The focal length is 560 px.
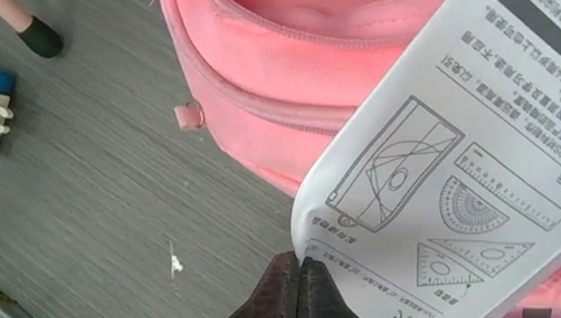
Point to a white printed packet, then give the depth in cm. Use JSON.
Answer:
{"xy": [560, 87], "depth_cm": 13.0}

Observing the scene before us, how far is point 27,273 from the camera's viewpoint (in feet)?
1.346

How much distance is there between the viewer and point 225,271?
13.98 inches

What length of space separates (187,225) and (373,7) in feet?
0.727

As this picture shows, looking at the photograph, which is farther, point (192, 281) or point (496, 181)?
point (192, 281)

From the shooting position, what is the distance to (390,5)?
0.183m

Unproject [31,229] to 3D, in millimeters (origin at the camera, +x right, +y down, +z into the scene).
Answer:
(-178, 51, 410)

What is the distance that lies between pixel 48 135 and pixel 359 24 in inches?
11.47

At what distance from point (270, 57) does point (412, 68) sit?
7.6 cm

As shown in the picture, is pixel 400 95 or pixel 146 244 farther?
pixel 146 244

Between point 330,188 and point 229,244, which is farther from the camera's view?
point 229,244

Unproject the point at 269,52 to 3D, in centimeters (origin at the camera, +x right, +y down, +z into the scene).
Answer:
(-0.3, -3.6, 19.7)

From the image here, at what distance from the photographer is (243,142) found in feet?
0.769

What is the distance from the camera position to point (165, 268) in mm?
370

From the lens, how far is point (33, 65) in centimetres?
41.3

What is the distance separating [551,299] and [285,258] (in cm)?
14.7

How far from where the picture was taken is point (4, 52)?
422mm

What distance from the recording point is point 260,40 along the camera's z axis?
0.197m
